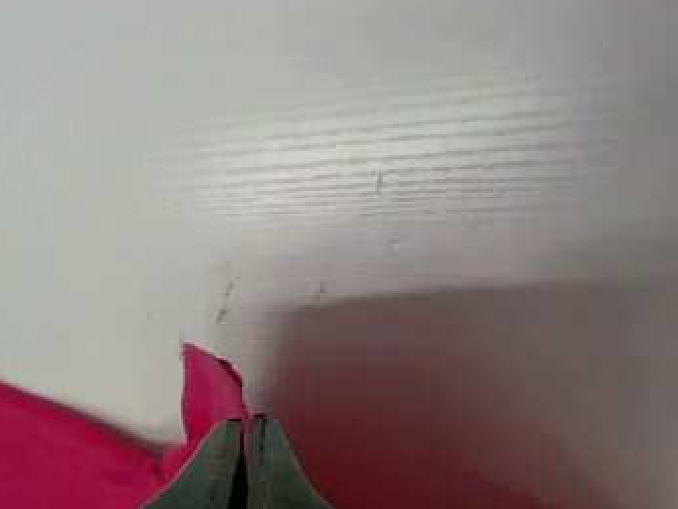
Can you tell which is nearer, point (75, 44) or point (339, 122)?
point (339, 122)

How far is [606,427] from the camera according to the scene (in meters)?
0.242

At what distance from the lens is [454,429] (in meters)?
0.265

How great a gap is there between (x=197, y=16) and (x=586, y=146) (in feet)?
0.456

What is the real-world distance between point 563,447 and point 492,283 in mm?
57

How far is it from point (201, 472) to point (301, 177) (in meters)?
0.175

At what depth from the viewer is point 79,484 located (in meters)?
0.341

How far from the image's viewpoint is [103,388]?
1.096ft

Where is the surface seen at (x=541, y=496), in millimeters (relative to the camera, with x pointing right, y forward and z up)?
(67, 255, -80)

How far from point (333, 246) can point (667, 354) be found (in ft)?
0.362

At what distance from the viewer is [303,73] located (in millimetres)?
264

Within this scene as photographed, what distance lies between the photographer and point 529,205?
0.790 ft

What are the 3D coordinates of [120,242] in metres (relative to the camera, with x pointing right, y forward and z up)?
(-0.089, 0.313, 0.005)

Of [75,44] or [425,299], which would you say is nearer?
[425,299]

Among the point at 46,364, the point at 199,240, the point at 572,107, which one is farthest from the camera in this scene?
the point at 46,364

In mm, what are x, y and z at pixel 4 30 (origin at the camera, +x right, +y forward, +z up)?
(-137, 318, 92)

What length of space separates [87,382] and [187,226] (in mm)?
96

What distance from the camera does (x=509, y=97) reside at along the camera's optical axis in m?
0.237

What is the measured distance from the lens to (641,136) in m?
0.224

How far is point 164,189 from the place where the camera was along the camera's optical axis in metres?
0.298

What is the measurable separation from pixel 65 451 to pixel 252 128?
0.578ft

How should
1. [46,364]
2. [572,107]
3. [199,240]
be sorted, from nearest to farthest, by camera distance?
[572,107] < [199,240] < [46,364]
